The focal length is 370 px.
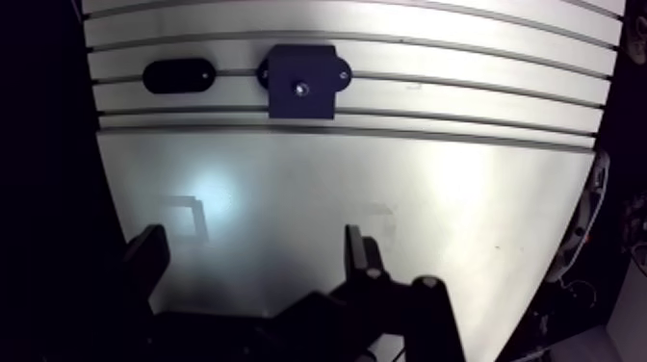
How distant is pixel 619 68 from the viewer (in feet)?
1.394

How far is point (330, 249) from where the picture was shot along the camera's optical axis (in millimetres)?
584

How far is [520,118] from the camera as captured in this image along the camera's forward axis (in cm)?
47.4

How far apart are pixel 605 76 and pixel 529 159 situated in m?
0.197

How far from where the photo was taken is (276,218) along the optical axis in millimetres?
557

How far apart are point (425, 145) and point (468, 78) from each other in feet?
0.367

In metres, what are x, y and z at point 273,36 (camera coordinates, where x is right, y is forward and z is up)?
(-0.057, 0.433, 0.195)

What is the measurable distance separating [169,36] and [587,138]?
2.126ft

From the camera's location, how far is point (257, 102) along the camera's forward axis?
476mm

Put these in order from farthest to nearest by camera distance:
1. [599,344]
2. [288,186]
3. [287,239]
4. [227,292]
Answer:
[599,344] > [227,292] > [287,239] > [288,186]

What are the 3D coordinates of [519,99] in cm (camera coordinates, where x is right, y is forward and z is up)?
(28.5, 46.0, 13.0)

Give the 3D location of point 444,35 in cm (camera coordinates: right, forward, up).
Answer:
(15.8, 42.0, 19.8)

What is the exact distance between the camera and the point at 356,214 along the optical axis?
547mm

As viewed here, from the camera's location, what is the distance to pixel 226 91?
46.7 cm

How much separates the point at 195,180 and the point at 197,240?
11.3cm

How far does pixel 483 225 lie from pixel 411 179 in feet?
0.522

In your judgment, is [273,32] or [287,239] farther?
[287,239]

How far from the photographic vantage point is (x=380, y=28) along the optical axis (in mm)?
420

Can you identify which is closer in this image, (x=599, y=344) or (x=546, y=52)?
(x=546, y=52)

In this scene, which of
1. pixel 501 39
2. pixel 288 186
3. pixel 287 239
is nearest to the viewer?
pixel 501 39

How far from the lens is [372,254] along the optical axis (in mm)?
143

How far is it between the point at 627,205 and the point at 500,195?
188.2 cm

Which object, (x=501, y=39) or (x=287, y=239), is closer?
(x=501, y=39)
